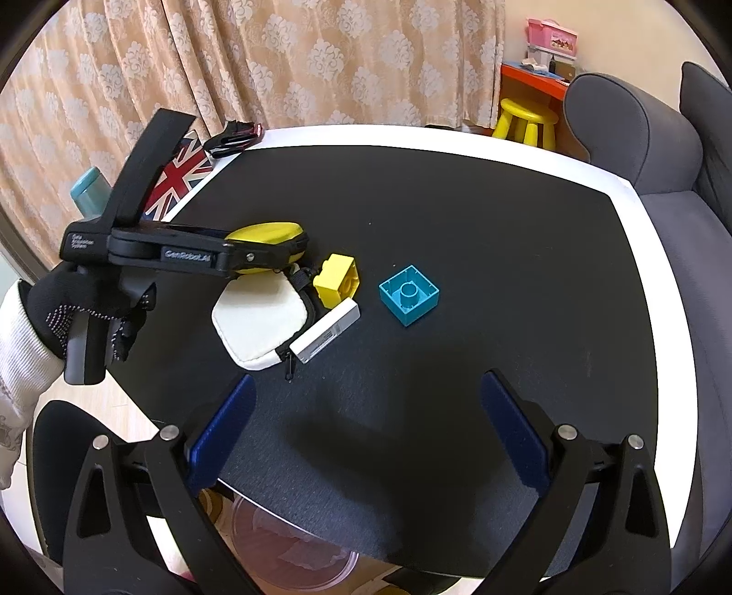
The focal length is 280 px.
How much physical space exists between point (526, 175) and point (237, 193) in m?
0.410

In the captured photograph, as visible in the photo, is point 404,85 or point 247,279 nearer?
point 247,279

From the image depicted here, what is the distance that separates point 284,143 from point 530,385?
51.9 centimetres

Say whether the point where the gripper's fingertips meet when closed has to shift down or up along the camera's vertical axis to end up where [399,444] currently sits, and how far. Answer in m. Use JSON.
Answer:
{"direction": "down", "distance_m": 0.058}

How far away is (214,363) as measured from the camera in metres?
0.210

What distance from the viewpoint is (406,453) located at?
0.514ft

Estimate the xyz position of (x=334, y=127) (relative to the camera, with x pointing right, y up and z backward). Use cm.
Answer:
(-6.1, 32.3, -46.5)

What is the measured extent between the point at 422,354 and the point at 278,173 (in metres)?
0.339

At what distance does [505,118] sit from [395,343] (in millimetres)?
1360

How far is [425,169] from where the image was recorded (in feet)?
1.090

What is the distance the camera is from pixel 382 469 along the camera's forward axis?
152 millimetres

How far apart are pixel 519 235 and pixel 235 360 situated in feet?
0.926

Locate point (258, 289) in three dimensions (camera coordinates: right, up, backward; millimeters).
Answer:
(-88, 6, -218)

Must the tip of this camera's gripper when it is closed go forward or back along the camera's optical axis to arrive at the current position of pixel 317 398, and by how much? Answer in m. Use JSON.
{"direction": "forward", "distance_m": 0.056}

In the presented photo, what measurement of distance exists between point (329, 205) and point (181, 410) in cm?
26.1

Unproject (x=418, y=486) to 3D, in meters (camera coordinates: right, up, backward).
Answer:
(0.032, -0.117, -0.143)

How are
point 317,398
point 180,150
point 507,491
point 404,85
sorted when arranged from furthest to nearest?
1. point 404,85
2. point 180,150
3. point 317,398
4. point 507,491

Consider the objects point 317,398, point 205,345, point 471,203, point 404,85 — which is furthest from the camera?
point 404,85

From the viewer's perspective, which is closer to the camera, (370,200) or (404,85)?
(370,200)

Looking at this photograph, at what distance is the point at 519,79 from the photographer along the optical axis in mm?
759

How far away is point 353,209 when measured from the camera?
0.298 meters

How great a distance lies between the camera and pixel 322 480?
0.152 m

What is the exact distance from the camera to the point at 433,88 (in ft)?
3.128

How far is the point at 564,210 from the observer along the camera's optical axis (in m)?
0.265

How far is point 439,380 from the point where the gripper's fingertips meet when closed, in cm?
7.5

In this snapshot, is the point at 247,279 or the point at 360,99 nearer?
the point at 247,279

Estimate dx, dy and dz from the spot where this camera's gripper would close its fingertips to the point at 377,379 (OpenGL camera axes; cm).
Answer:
(0.7, -2.1, -5.9)
